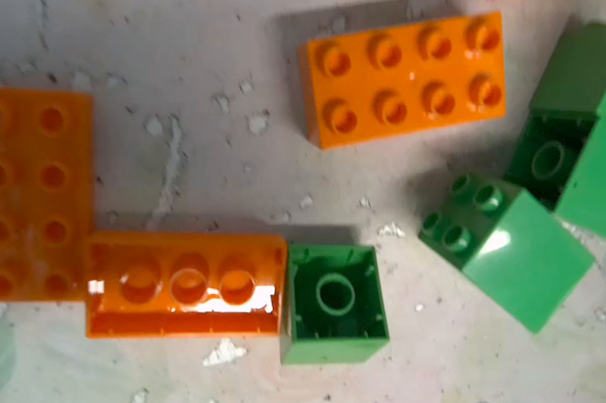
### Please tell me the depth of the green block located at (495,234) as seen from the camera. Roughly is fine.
about 14 cm

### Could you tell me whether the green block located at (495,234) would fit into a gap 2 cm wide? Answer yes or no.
no

